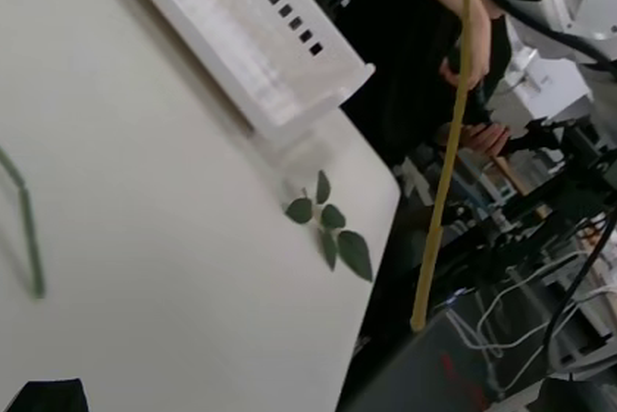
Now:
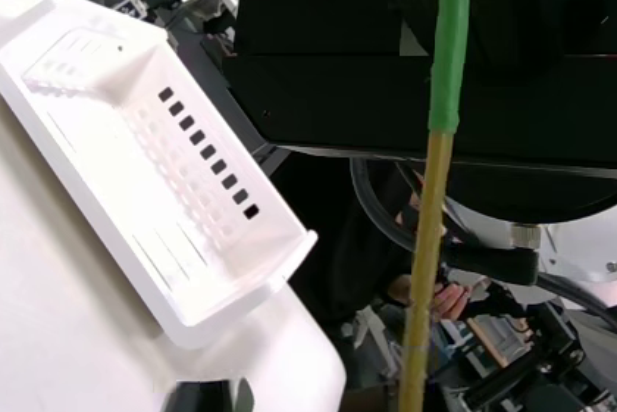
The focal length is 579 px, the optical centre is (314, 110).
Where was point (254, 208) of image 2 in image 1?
[318, 46]
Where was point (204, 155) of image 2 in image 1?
[272, 1]
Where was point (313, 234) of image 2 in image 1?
[371, 66]
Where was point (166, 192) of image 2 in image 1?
[242, 33]
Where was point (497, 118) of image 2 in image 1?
out of view
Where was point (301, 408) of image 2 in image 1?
[365, 205]
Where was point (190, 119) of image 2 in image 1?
out of view
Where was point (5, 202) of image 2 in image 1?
[126, 29]
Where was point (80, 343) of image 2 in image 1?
[198, 133]
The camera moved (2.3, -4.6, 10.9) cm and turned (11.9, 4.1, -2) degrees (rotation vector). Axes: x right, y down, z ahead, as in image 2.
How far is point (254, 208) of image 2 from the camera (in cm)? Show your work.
In image 1: (318, 46)
Lens distortion: small
With the camera's turn undone = (318, 46) rotated by (-11.9, -4.1, 2) degrees = (277, 166)
Disparity in y = 166 - 208 = -42 px
Pixels from centre = 166 - 110 = 56 px
Depth = (focal length * move down - pixels from centre * move ahead) / disparity = (579 * (-4.6) - 56 * 10.9) / (-42) = (-2663.4 - 610.4) / (-42) = -3273.8 / (-42) = 77.9 cm
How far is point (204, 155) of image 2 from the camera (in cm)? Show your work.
In image 1: (272, 1)
Lens distortion: small
With the camera's turn undone = (272, 1) rotated by (-11.9, -4.1, 2) degrees = (233, 120)
Disparity in y = 120 - 155 = -35 px
Pixels from centre = 120 - 110 = 10 px
Depth = (focal length * move down - pixels from centre * move ahead) / disparity = (579 * (-4.6) - 10 * 10.9) / (-35) = (-2663.4 - 109) / (-35) = -2772.4 / (-35) = 79.2 cm
